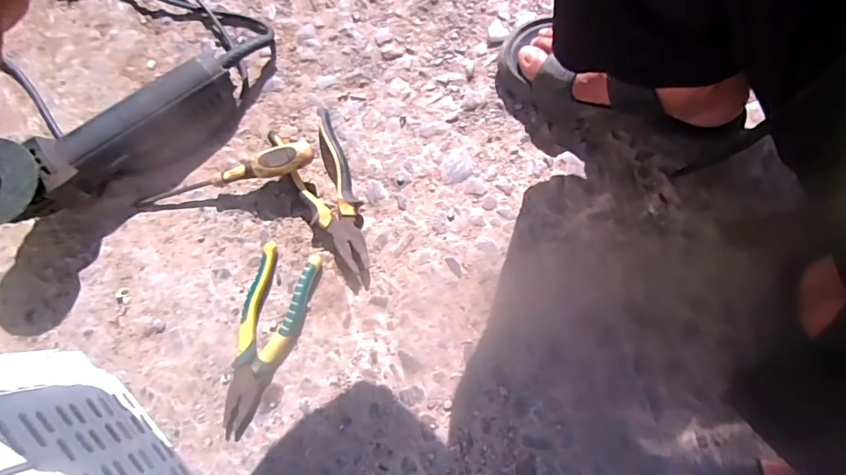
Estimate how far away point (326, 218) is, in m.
0.529
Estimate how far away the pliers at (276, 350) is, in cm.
51.4
